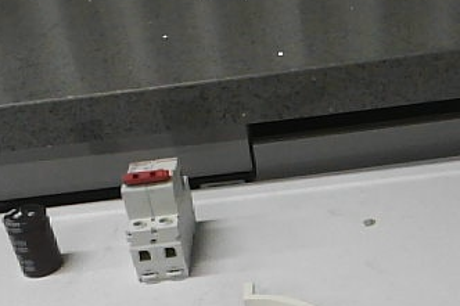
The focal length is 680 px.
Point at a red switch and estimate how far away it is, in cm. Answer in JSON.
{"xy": [158, 220], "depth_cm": 45.7}
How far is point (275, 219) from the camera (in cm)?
52.5
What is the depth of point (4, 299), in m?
0.477
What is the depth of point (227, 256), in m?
0.487
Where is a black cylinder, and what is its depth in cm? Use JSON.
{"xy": [32, 243], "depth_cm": 48.4}
